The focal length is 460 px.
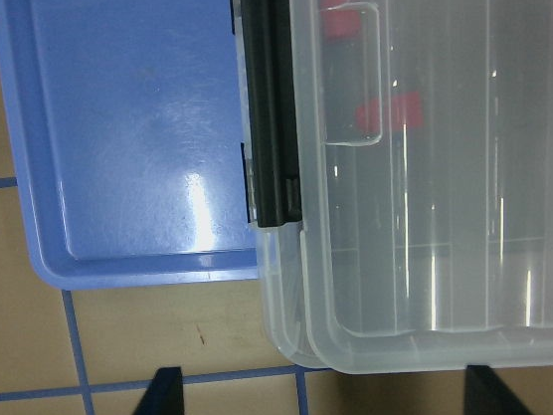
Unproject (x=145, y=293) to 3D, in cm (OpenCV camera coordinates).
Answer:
(-14.0, 9.2, 49.9)

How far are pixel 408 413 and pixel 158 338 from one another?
28.9 cm

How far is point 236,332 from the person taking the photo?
1.650 ft

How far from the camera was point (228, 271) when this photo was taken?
465 millimetres

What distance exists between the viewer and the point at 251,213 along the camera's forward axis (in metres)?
0.306

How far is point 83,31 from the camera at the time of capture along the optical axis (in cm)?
45.2

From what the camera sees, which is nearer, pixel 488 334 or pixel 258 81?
pixel 258 81

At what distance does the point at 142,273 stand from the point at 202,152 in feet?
0.446

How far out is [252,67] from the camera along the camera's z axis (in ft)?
0.934

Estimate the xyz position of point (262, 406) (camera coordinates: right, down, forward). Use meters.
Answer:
(-0.016, 0.222, 0.517)

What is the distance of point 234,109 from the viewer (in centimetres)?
45.9

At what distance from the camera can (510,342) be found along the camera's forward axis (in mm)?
313

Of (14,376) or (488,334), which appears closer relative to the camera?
(488,334)

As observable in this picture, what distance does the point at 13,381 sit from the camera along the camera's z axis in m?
0.525

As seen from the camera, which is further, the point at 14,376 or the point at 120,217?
the point at 14,376

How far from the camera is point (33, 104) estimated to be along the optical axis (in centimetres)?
45.7

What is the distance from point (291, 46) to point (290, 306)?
0.570 ft

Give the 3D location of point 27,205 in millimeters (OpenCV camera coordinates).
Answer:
(-245, -2, 460)

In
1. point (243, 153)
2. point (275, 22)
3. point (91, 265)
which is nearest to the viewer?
point (275, 22)

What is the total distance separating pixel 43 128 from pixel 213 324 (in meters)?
0.266

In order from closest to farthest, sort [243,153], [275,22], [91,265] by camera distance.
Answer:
[275,22], [243,153], [91,265]

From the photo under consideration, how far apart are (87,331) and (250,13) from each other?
392 mm

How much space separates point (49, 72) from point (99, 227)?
0.162m
